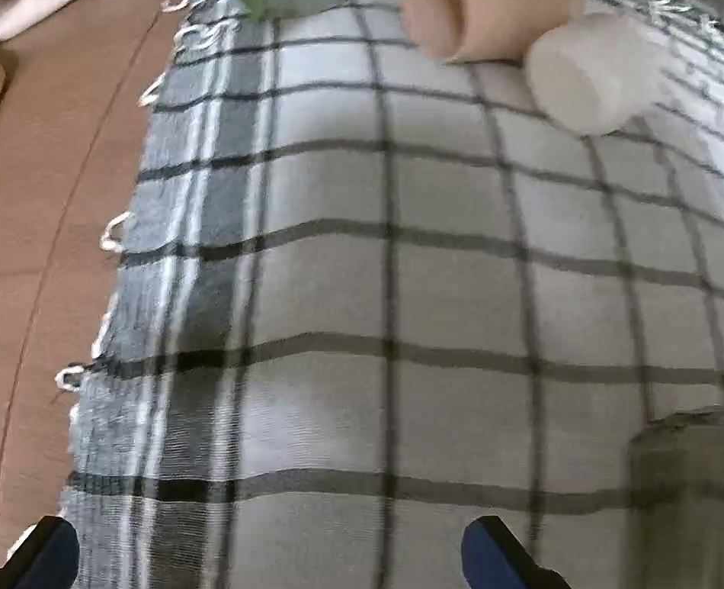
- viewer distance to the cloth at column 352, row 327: 7.4 in.
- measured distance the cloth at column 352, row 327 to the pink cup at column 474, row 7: 7.4 in.
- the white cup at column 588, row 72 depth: 8.1 in.
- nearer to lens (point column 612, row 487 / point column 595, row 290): Point column 612, row 487.
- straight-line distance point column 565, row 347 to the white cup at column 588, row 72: 5.6 in.
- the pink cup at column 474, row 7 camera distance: 8.6 in.
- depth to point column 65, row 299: 7.8 in.
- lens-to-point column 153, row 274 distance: 7.7 in.
